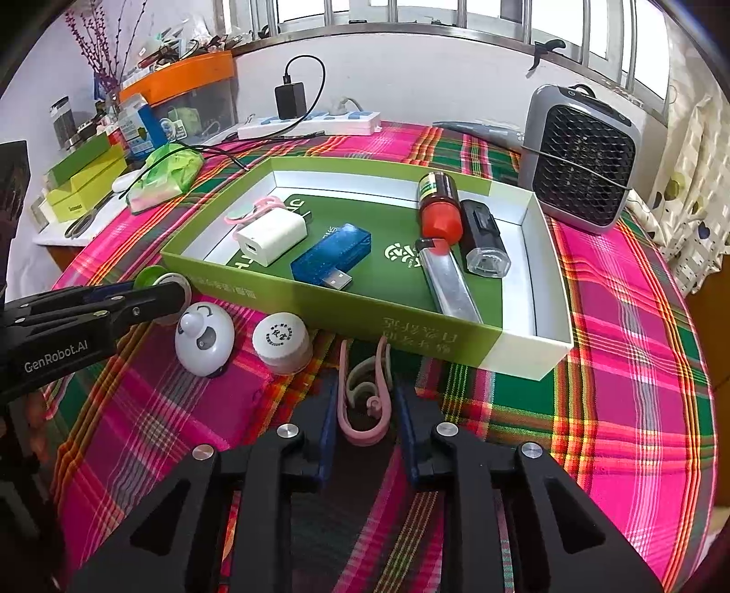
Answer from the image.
1. The black torch located at (483, 240) is how far from the camera?
1) 22.7 cm
2) 16.1 cm
3) 11.4 cm
4) 32.1 cm
2)
2. How far away does the white-capped jar located at (283, 342) sit from the point where this was shot?
1) 12.3 cm
2) 6.3 cm
1)
3. What distance is the silver blade located at (450, 283) from the camera at?
1) 15.3 cm
2) 7.3 cm
1)
4. i need the depth for the grey fan heater located at (580, 159)
1) 8.4 cm
2) 16.2 cm
2)
5. Order the white round gadget located at (205, 337) and the pink clip located at (362, 435) by distance to the camera: which is closest?
1) the white round gadget
2) the pink clip
2)
